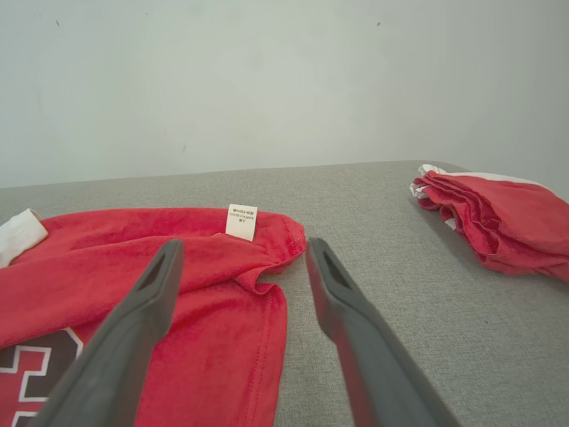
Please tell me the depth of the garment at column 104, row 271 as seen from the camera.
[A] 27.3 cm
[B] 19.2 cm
[B]
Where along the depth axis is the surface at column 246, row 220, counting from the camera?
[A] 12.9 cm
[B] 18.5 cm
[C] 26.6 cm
[C]
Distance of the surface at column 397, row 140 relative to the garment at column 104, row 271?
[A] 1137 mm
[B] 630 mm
[B]
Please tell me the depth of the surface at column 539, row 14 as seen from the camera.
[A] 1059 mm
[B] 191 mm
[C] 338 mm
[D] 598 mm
[D]
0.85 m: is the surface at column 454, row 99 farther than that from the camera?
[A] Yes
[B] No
[B]
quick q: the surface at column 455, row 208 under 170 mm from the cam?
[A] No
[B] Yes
[A]
